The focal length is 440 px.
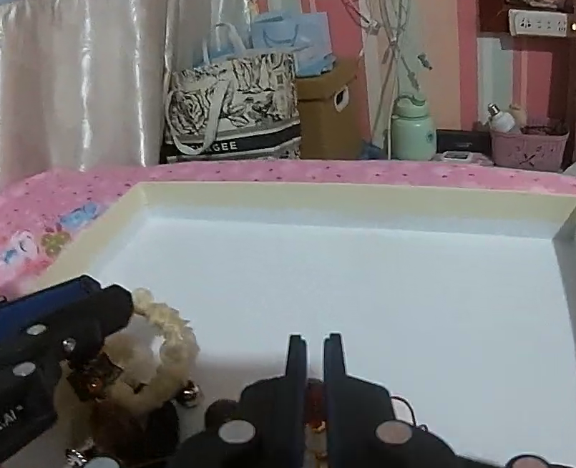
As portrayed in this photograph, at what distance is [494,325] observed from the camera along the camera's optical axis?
20.9cm

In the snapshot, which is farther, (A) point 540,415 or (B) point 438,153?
(B) point 438,153

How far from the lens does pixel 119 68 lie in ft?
2.010

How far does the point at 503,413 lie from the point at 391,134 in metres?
1.012

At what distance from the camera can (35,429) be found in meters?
0.112

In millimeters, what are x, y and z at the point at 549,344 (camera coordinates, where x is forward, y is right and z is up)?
(190, 131, -56)

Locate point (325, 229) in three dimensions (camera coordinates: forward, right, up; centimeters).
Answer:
(30.5, 2.6, 0.3)

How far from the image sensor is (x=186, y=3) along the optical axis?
806 mm

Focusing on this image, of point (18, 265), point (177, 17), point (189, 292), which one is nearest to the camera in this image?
point (189, 292)

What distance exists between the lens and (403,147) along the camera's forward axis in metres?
1.099

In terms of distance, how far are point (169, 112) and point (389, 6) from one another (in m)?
0.605

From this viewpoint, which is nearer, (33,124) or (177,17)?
(33,124)

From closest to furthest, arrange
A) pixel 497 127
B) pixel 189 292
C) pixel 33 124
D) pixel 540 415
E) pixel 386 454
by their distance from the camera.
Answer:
pixel 386 454 < pixel 540 415 < pixel 189 292 < pixel 33 124 < pixel 497 127

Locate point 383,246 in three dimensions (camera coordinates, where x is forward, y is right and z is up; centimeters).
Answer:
(27.7, 6.0, -0.8)

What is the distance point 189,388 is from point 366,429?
0.463 feet

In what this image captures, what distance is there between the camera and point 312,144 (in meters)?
0.990

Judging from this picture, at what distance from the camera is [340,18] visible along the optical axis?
101.8 cm

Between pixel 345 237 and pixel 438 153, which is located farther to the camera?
pixel 438 153

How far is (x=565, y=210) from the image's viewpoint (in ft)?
0.818

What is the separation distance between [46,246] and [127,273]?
4.48 inches

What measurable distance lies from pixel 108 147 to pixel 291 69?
39.1cm

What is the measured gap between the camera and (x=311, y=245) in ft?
0.962

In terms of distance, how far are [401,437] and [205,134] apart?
0.753 metres
